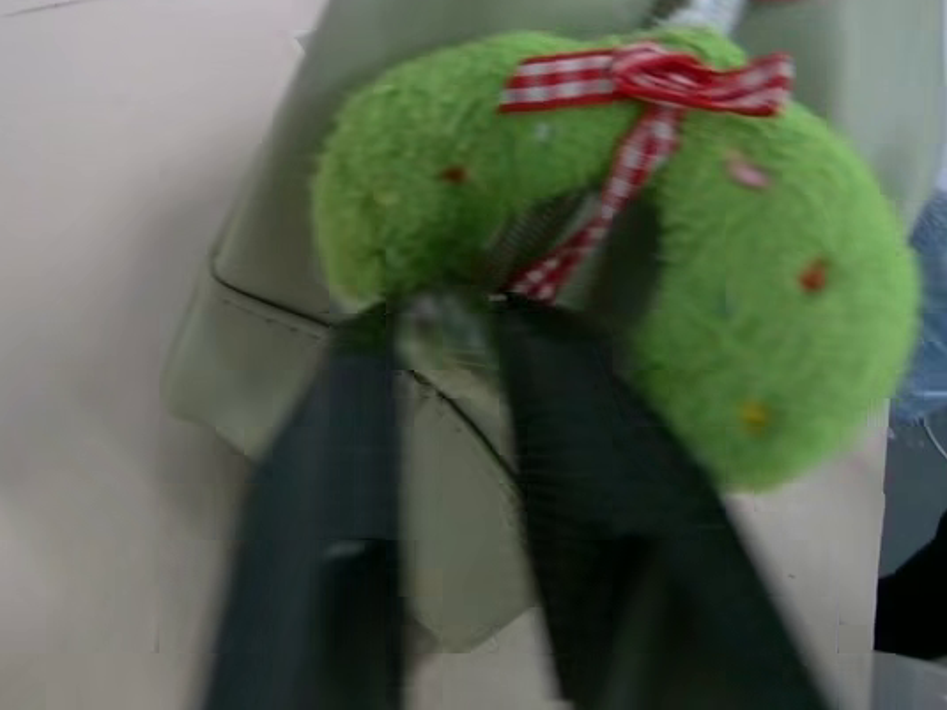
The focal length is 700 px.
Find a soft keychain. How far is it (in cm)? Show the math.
Pixel: (772, 337)
Opposite edges: (559, 36), (811, 465)
Size in pixels = √((811 − 559)² + (465 − 36)²) = 498 px
True size ≈ 6.1 cm
Depth = focal length × true size ÷ size in pixels = 700 × 6.1 ÷ 498 = 8.6 cm
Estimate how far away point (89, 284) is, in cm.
20.3
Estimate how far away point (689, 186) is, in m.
0.085
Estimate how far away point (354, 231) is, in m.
0.099
